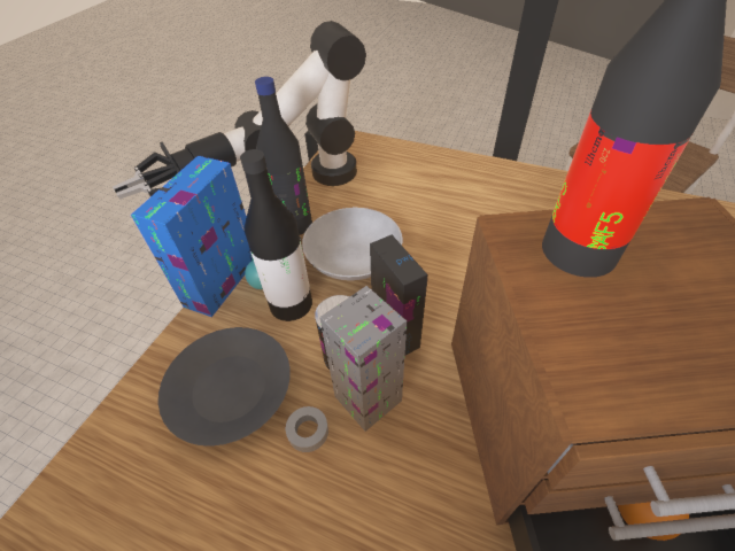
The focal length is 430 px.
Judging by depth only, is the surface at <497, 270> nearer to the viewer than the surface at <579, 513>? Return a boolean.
True
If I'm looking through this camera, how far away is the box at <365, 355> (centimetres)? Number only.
47.1
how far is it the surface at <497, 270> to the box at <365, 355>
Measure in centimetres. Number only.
16.6
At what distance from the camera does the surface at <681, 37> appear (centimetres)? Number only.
28.6
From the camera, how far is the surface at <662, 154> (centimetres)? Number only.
33.2
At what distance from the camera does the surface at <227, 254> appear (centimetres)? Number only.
75.0
